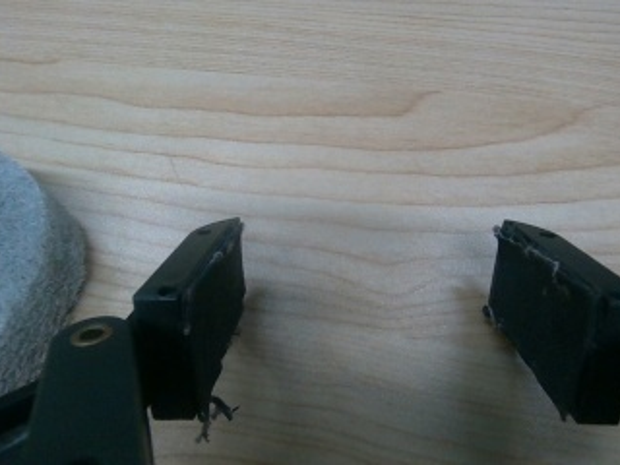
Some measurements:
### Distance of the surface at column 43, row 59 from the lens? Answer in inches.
6.2 in.

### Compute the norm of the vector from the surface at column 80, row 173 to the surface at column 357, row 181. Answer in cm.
8.4 cm.

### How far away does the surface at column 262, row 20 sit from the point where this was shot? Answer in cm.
16.5 cm.

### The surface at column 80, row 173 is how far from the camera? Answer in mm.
130 mm.

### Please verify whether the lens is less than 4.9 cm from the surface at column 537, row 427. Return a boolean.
False

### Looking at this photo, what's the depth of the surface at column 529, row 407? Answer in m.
0.092 m.

